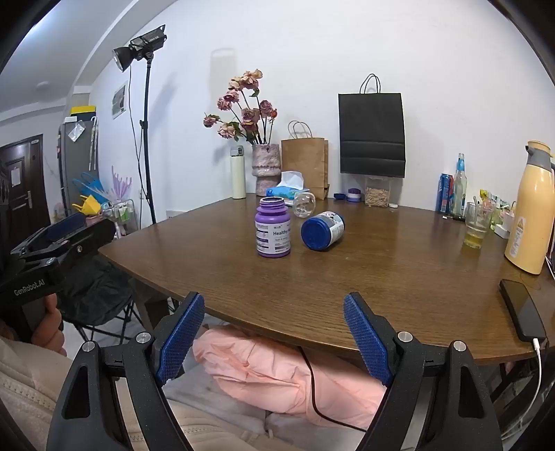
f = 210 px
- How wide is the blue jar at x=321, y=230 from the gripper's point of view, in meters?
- 0.059 m
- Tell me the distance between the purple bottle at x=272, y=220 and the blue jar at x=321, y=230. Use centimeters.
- 9.1 cm
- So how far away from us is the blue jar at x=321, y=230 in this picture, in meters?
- 0.375 m
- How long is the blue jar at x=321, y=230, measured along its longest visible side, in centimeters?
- 9.2 cm
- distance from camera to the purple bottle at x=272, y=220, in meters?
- 0.352 m
